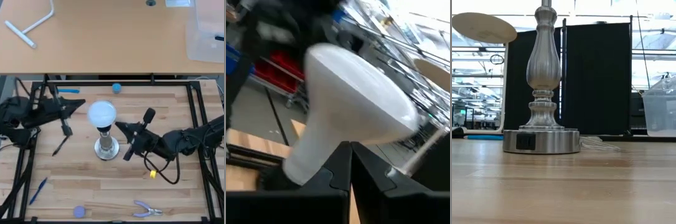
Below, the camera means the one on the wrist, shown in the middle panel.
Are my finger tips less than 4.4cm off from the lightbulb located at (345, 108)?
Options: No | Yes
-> Yes
